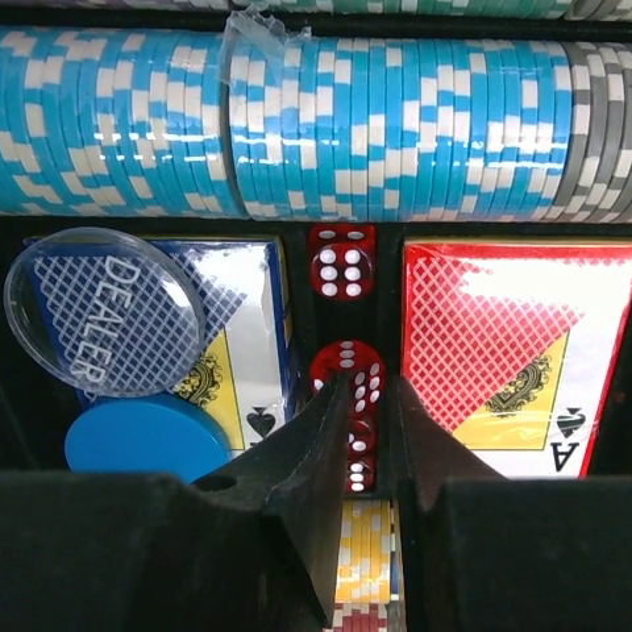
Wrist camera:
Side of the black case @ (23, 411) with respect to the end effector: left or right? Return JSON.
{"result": "left"}
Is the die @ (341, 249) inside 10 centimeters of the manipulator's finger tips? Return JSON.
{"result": true}
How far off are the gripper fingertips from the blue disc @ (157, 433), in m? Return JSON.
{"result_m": 0.067}
